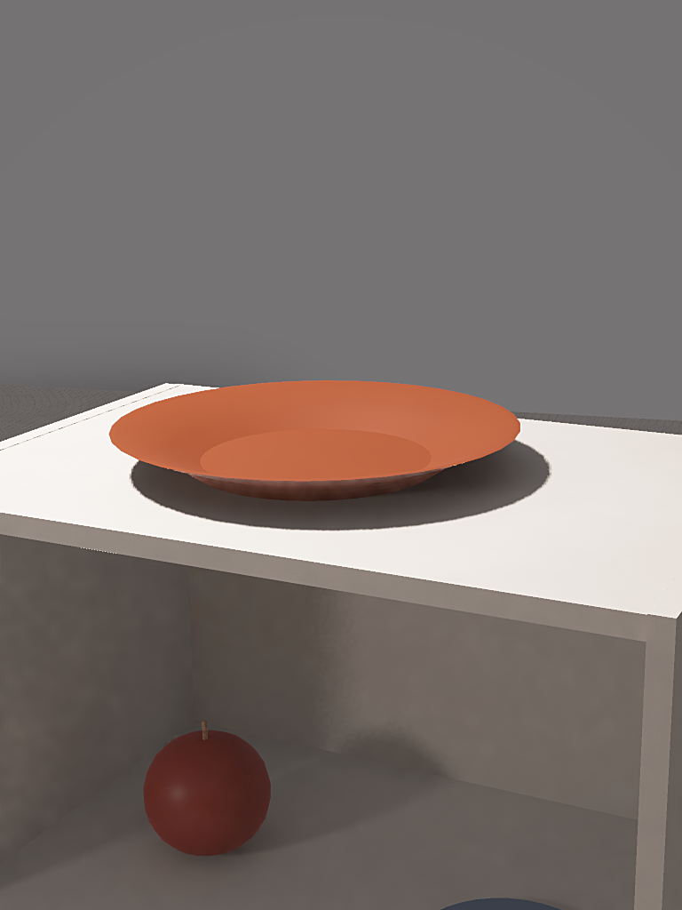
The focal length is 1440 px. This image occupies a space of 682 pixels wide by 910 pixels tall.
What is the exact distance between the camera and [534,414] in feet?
17.093

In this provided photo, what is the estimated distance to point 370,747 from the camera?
848mm

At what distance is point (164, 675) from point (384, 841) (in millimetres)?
182

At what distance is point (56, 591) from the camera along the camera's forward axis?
76.3 centimetres

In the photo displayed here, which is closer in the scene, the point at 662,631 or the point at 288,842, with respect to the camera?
the point at 662,631

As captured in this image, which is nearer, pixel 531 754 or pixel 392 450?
pixel 392 450

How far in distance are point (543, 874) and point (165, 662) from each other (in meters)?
0.264

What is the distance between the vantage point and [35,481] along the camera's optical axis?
2.155 ft

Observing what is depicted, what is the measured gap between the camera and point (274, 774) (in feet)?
2.740

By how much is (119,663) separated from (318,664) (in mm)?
117

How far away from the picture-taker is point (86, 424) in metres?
0.760

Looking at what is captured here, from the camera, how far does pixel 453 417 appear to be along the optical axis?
2.321 feet

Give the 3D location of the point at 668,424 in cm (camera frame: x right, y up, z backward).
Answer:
(114.5, 10.7, -504.4)

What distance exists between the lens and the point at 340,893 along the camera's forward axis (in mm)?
714

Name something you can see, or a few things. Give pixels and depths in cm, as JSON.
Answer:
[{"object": "plate", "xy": [314, 436], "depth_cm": 71.2}]

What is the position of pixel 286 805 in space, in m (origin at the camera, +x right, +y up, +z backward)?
(-0.030, -0.194, -0.800)

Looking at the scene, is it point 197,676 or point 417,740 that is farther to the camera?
point 197,676

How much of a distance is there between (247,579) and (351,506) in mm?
260
